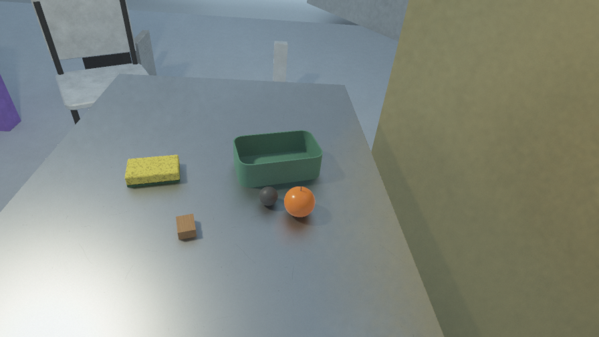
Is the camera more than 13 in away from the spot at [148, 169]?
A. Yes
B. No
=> A.
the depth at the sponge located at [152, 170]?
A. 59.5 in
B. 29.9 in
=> B.
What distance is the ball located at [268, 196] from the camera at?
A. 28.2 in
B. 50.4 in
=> A.
